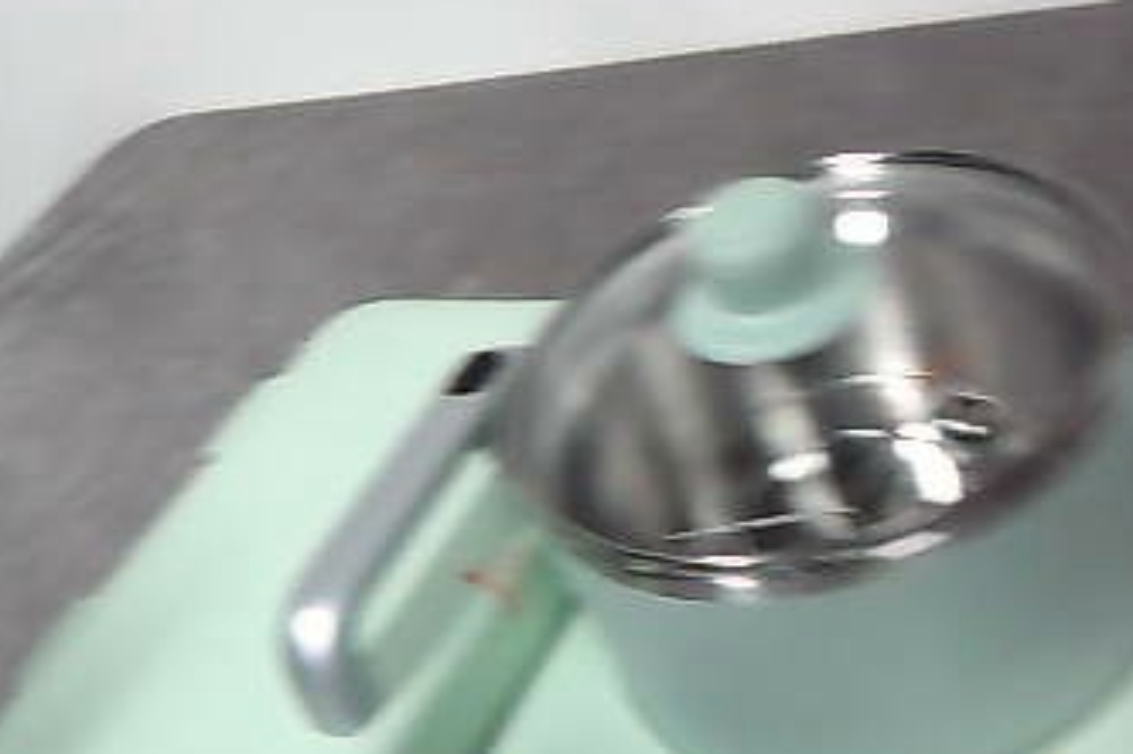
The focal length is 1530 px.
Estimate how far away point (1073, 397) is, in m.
0.34
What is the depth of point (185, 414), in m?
0.81
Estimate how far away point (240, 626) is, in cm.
50.7
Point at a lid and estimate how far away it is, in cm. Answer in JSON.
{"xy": [848, 353], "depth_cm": 37.8}
